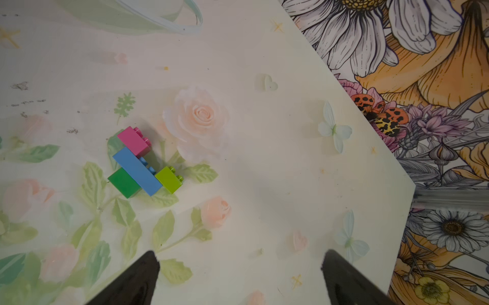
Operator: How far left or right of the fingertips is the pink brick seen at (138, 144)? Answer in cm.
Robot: 13.4 left
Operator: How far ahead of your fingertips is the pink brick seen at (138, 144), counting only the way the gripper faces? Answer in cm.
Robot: 14.4
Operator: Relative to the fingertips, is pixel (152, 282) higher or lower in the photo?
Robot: lower
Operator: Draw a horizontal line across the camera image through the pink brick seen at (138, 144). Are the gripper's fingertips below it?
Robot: yes
